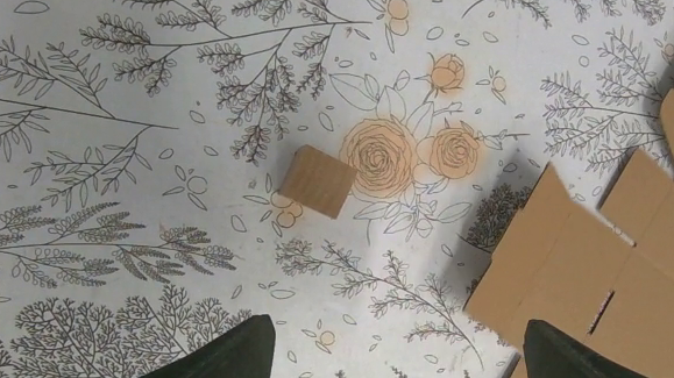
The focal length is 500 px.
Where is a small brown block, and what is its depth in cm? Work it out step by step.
Pixel: (318, 180)
Opposite edges: (290, 167), (347, 194)
Span in pixels = sqrt((347 - 290)^2 + (194 - 167)^2) = 63 px
True span ≈ 2.7 cm
Distance = focal length * true span / span in pixels = 500 * 2.7 / 63 = 21.4 cm
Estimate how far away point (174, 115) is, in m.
0.214
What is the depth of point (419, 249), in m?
0.260
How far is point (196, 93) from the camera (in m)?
0.215
